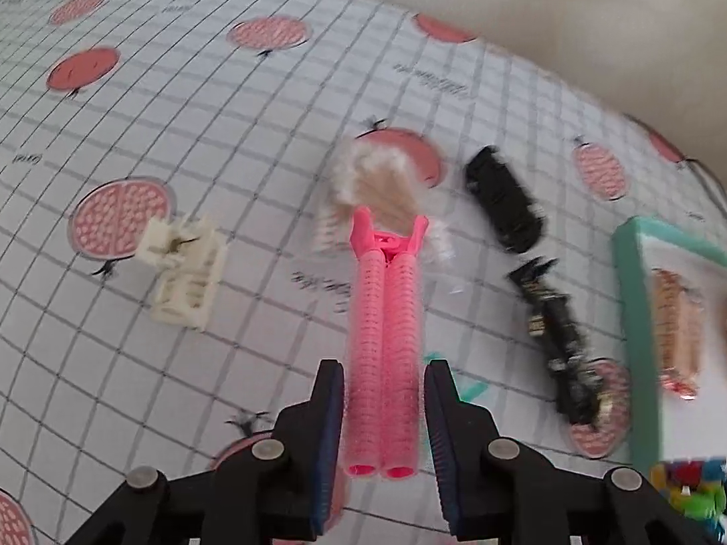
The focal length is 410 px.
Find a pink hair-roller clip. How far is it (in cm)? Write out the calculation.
Position in the image: (382, 413)
Edge pixels: (350, 341), (421, 344)
Size in the image = sqrt((421 - 350)^2 + (344 - 341)^2) = 71 px
True size: about 2.3 cm
Depth = focal length * true size / size in the image = 410 * 2.3 / 71 = 13.3 cm
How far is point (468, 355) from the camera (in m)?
0.226
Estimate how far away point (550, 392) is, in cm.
22.6
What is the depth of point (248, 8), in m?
0.333
